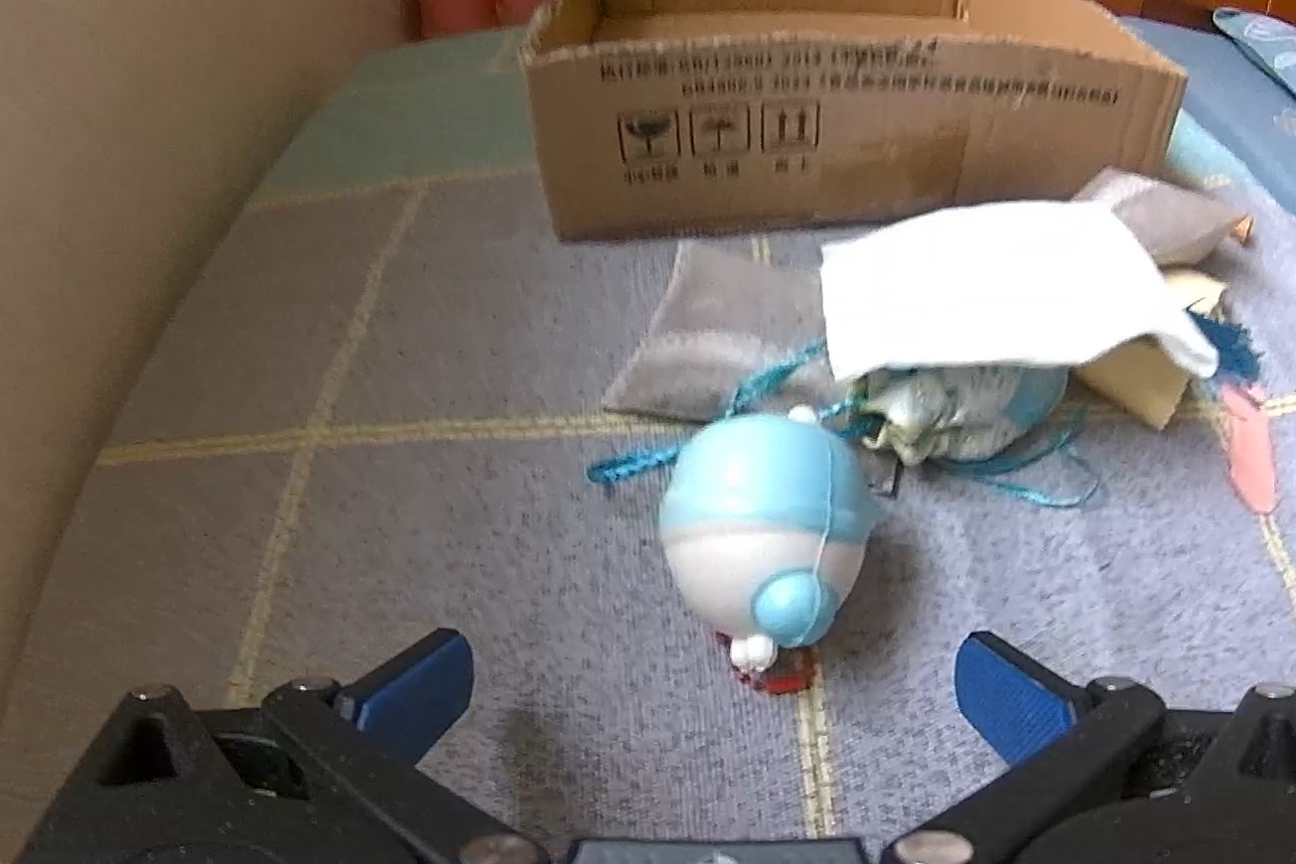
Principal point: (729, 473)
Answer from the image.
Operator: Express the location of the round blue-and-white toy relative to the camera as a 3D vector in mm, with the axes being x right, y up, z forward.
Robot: [9, -15, 144]
